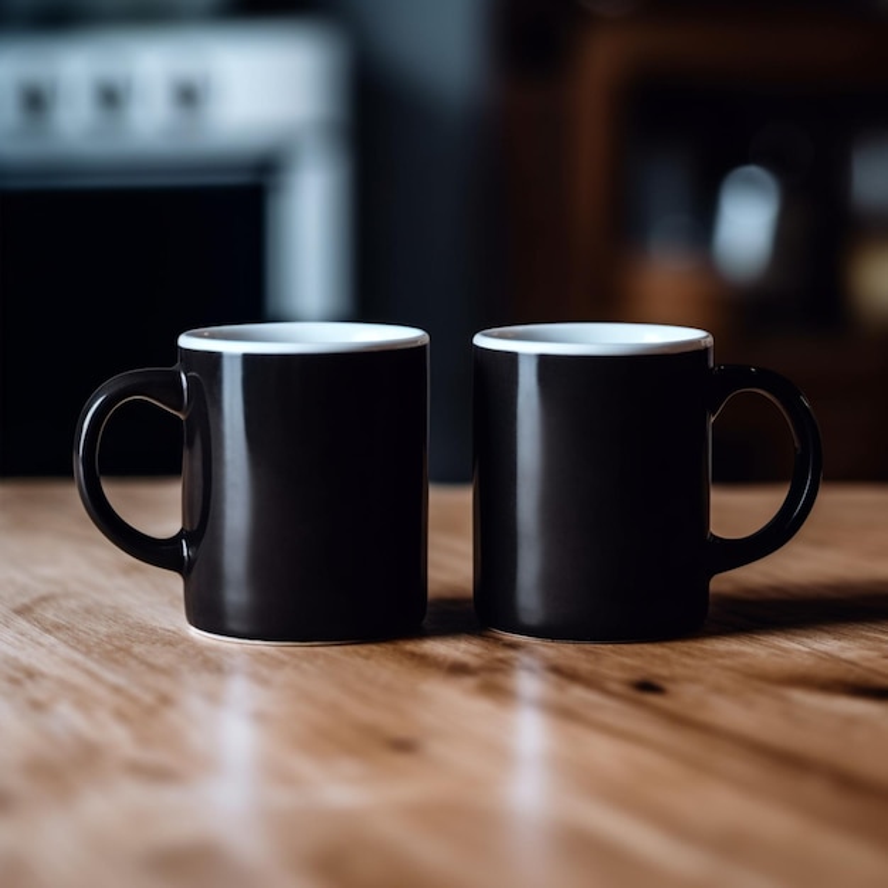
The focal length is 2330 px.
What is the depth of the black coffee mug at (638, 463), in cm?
74.1
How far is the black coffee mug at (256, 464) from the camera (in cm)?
73.7
